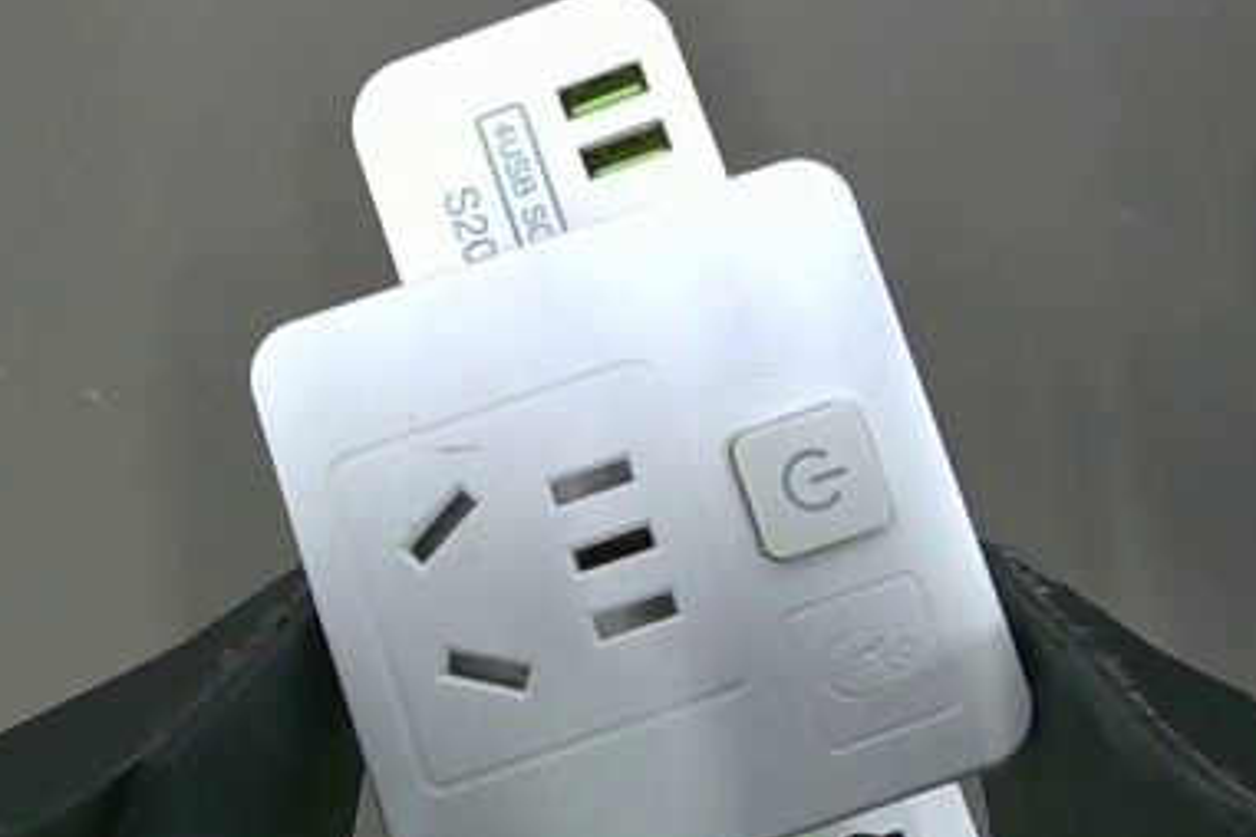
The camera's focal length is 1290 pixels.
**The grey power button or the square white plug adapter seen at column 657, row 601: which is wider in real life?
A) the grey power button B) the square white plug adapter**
B)

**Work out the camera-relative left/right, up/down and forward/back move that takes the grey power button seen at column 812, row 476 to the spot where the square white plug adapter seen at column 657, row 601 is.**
left: 14 mm, down: 11 mm, back: 0 mm

